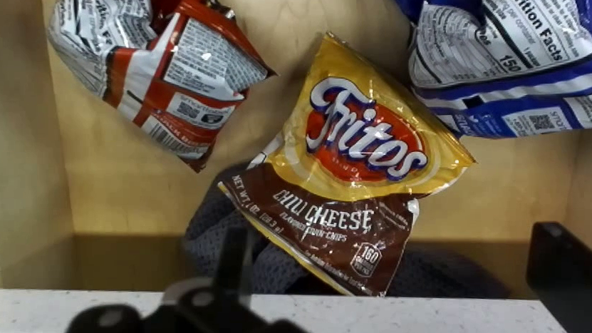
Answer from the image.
depth reading for the spot at (352, 177) (metres): 0.311
nearest to cam (the spot at (65, 304)|the spot at (458, 125)): spot at (65, 304)
deeper object, the spot at (35, 189) vs the spot at (241, 296): spot at (35, 189)
estimated depth of the spot at (276, 60) (metres): 0.330
depth to the spot at (188, 44) (metres): 0.231
